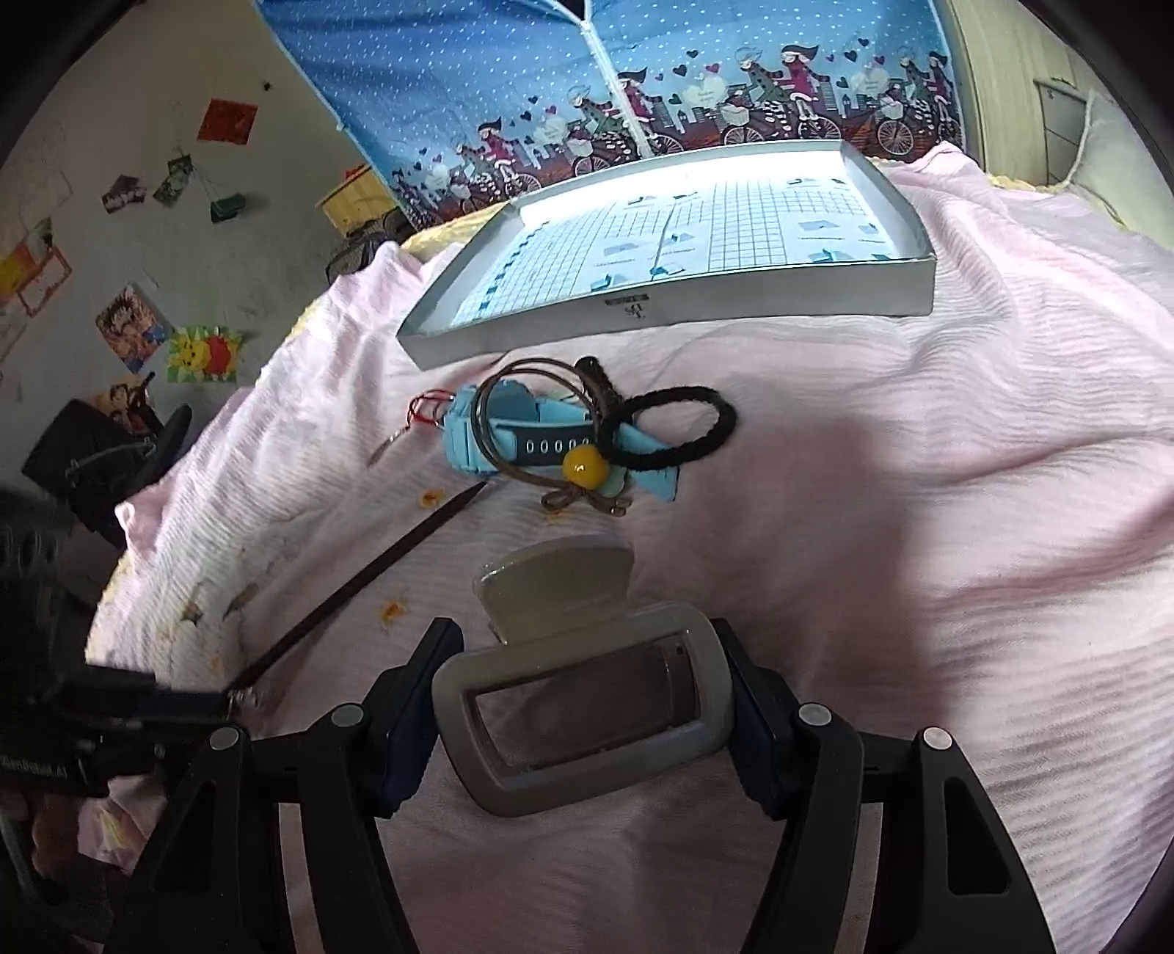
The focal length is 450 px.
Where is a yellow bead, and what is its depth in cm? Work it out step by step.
Location: (585, 465)
Opposite edges: (570, 450), (598, 486)
Size in the image = sqrt((598 - 570)**2 + (486 - 450)**2) = 46 px
Physical size ~ 1.7 cm
Distance from the camera = focal length * physical size / size in the image = 450 * 1.7 / 46 = 16.6 cm
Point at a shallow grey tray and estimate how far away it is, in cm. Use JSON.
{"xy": [899, 286], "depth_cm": 15.2}
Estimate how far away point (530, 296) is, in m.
0.31
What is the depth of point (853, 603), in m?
0.11
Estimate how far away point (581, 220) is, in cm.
35.1
